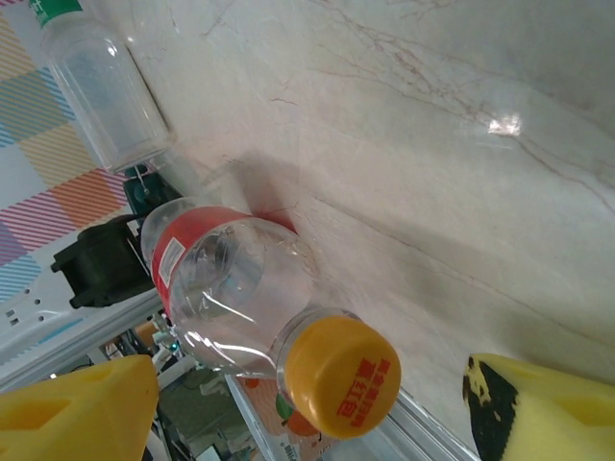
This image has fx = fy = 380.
measured fingertip distance to the yellow cap @ (339, 376) ... 0.8cm
